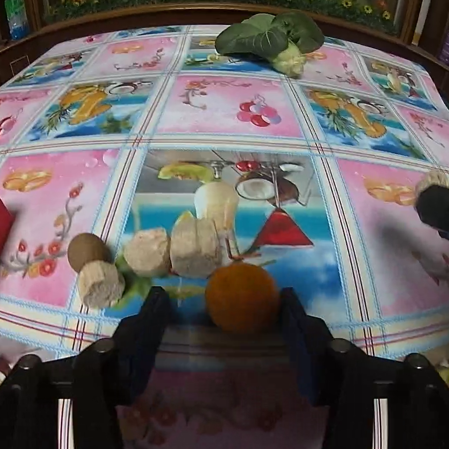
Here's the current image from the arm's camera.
Prompt: If you average the pixel positions of the brown kiwi and the orange at (x=241, y=297), is the result to the left or right of the orange at (x=241, y=297)?
Response: left

Prompt: Loading items starting from the right side of the image, is the orange at (x=241, y=297) loaded before or after the brown kiwi?
Response: before

